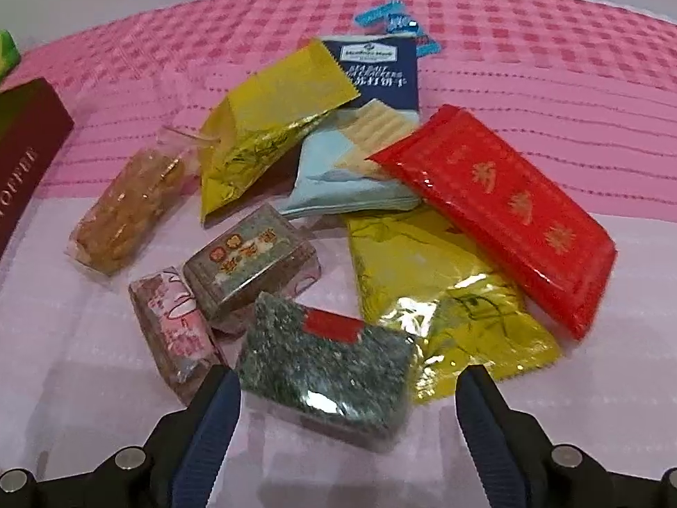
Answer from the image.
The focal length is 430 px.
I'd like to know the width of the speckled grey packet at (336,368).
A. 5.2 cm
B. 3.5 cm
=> B. 3.5 cm
